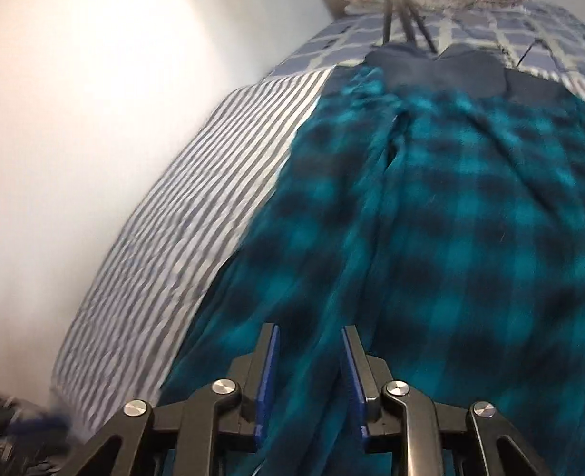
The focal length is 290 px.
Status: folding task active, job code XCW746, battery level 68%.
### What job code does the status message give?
The job code is XCW746.

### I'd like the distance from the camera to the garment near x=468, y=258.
7.0 inches

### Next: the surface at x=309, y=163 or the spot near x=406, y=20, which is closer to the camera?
the surface at x=309, y=163

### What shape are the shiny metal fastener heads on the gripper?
Round

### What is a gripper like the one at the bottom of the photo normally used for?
It is normally used for grasping and holding objects so they can be moved.

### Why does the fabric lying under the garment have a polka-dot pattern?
The fabric under the garment doesn't have polka dots; it has stripes.

